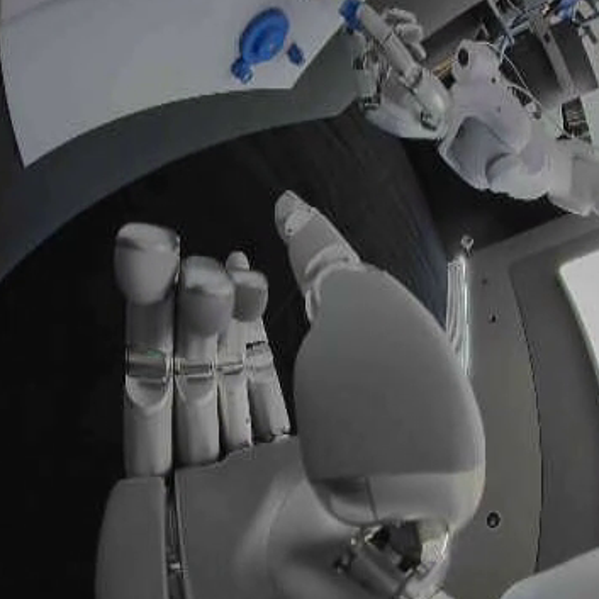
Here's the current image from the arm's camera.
Prompt: distance camera pixel (333, 60)
(in inches) Roughly is fine. Return JSON.
Response: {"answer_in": 14}

Prompt: Give me the depth of pixel (155, 116). (in inches) Roughly is fine. Return JSON.
Response: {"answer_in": 7}

Prompt: Which lies at the greater depth: pixel (448, 291) or pixel (145, 97)? Return JSON.
Response: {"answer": "pixel (448, 291)"}

